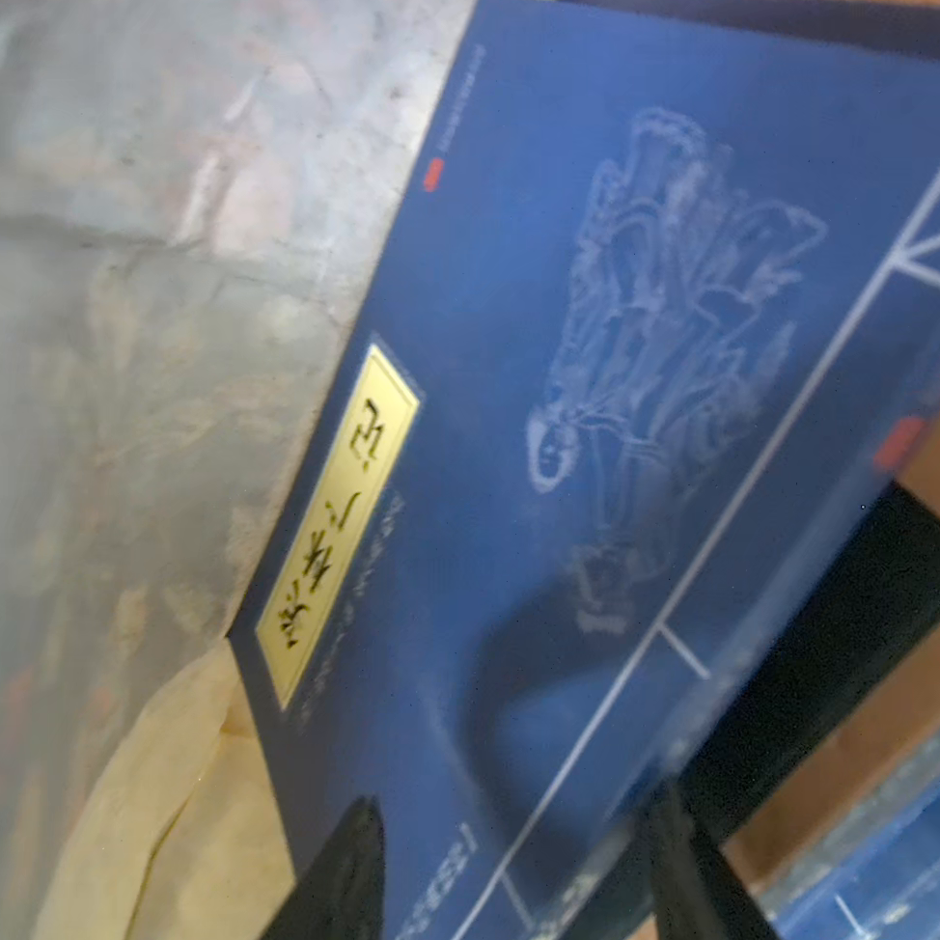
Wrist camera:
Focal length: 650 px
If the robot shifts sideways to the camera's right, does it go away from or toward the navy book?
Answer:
toward
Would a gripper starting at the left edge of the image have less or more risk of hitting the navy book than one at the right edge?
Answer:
less
